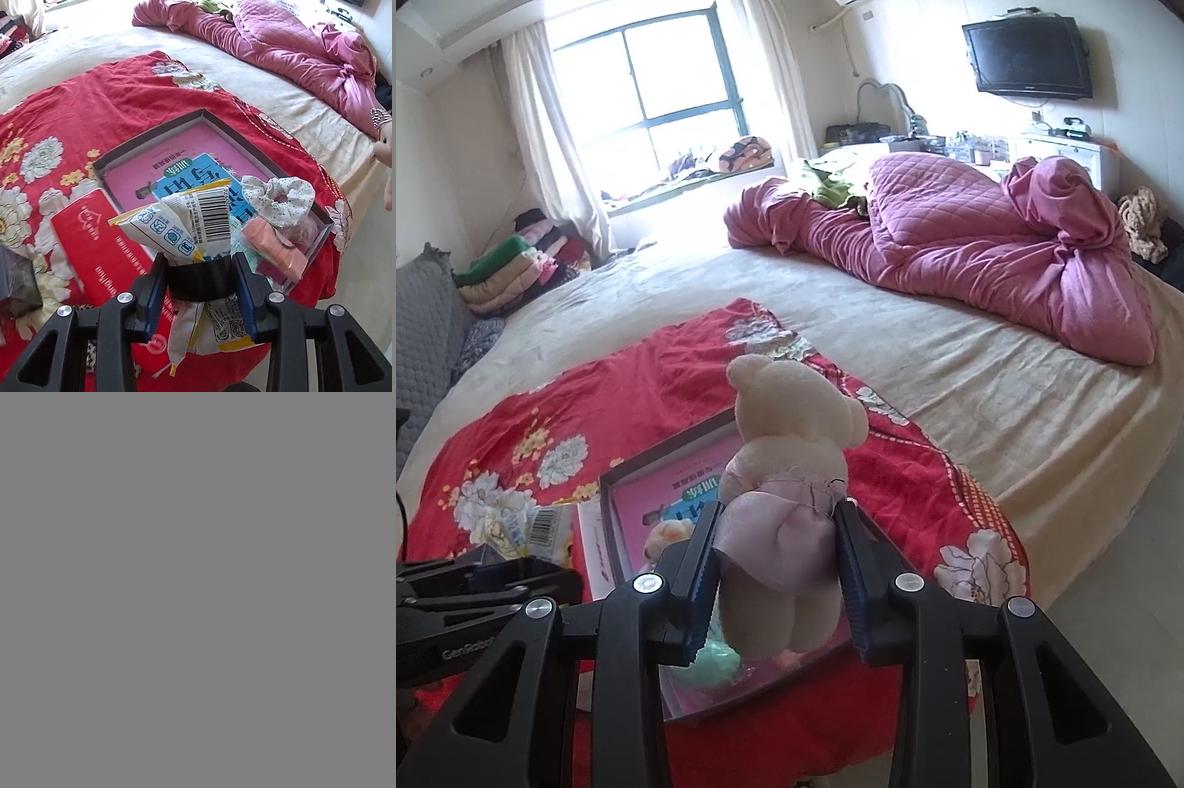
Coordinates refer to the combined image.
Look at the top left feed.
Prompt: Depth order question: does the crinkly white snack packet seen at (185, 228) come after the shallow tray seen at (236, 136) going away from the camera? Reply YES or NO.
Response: NO

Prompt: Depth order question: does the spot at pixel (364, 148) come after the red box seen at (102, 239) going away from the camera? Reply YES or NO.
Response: YES

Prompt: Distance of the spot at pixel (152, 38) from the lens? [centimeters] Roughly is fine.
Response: 67 cm

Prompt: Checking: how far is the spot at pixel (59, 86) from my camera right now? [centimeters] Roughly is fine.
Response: 43 cm

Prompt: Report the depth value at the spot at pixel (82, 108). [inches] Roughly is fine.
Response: 15 in

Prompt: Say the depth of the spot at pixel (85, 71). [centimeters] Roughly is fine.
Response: 49 cm

